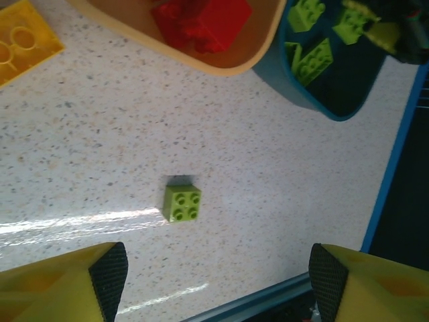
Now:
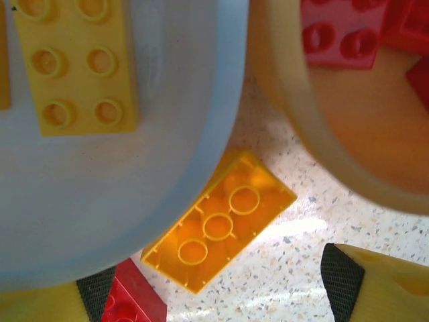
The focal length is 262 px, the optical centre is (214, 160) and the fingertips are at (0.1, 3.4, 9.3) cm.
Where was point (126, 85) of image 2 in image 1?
out of view
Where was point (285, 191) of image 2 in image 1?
[56, 41]
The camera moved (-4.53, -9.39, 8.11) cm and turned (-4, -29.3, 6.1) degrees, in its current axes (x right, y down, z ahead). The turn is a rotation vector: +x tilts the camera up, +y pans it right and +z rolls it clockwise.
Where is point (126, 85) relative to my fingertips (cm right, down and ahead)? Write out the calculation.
Match in image 1: out of view, so can't triangulate
Depth: about 8.8 cm
Right of the camera = (x - centre x) * depth / focal length = (126 - 214) * 8.8 / 262 = -3.0 cm
Down from the camera = (y - centre y) * depth / focal length = (85 - 160) * 8.8 / 262 = -2.5 cm
Offset = (right, down, depth) - fingertips = (-3.0, -2.5, 8.8) - (0.1, 3.4, 9.3) = (-3.1, -5.9, -0.5) cm
If I closed now, would that point be between the fingertips? no
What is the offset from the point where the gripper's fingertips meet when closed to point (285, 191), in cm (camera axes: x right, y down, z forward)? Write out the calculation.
Match in image 1: (56, 41)
Lens distortion: small
Without the rotation = (56, 41) rotated by (4, 29.3, -6.1) degrees = (193, 47)
Disparity in y = 47 - 191 = -144 px
Pixels from centre = 47 - 160 = -113 px
Depth = (focal length * move down - pixels from centre * move ahead) / disparity = (262 * (-9.39) - (-113) * 8.11) / (-144) = (-2460.18 - (-916.43)) / (-144) = -1543.75 / (-144) = 10.7 cm
Right of the camera = (x - centre x) * depth / focal length = (285 - 214) * 10.7 / 262 = 2.9 cm
Down from the camera = (y - centre y) * depth / focal length = (191 - 160) * 10.7 / 262 = 1.3 cm
Offset = (right, down, depth) - fingertips = (2.9, 1.3, 10.7) - (0.1, 3.4, 9.3) = (2.8, -2.1, 1.4) cm
If I closed now, would that point be between the fingertips? no
